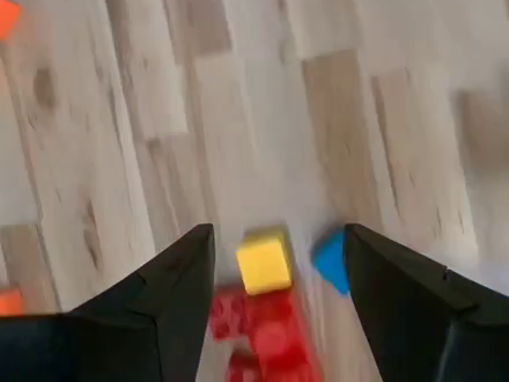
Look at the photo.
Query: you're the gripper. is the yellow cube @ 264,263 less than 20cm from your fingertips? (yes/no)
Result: yes
